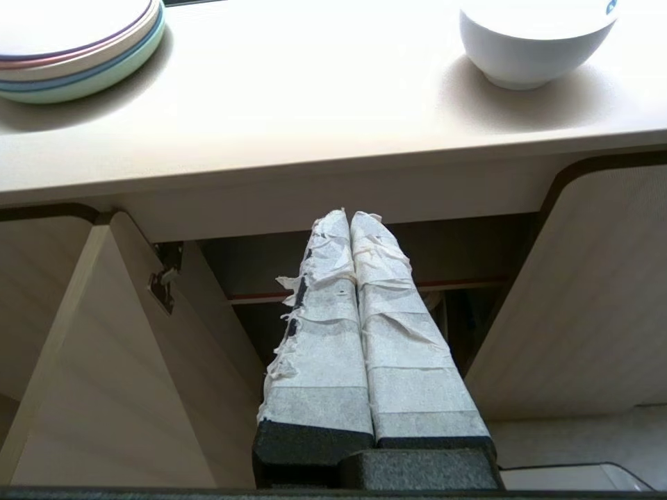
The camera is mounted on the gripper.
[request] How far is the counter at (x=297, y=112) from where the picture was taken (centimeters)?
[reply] 39.0
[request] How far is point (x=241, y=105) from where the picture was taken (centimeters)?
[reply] 40.1
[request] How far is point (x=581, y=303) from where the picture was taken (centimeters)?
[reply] 58.7
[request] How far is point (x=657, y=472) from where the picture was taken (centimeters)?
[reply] 101.0
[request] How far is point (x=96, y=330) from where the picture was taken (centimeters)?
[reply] 35.7
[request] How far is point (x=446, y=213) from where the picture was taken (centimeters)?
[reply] 43.9
